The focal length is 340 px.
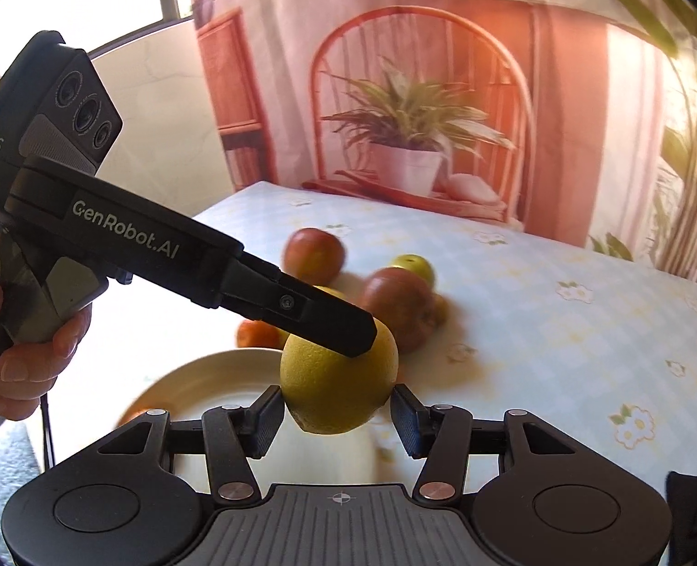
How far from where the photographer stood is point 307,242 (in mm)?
329

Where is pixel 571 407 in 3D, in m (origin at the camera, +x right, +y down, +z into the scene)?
(0.167, 0.089, 0.203)

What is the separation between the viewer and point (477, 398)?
8.91 inches

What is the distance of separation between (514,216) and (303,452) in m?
0.478

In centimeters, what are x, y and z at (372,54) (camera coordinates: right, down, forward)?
(4.1, -38.1, 47.4)

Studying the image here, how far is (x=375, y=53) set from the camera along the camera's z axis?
46.9cm

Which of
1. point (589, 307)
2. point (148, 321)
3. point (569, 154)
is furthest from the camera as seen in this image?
point (569, 154)

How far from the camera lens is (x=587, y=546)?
1.26 inches

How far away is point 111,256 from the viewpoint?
0.072 meters

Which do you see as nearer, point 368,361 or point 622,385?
point 368,361

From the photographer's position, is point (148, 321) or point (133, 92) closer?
point (148, 321)

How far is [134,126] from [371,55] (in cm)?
78.8

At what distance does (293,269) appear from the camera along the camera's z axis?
1.089ft

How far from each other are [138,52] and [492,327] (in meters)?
1.141

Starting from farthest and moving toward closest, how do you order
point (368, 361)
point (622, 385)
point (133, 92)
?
1. point (133, 92)
2. point (622, 385)
3. point (368, 361)

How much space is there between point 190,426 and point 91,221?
0.063 m

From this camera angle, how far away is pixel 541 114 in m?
0.389

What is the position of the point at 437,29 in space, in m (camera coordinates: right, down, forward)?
(0.133, -0.378, 0.392)

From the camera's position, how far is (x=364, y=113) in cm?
55.6

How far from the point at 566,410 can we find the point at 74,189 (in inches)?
11.58

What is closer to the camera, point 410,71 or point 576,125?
point 576,125

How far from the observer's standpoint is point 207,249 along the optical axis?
8.0 cm

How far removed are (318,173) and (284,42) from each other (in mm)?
297
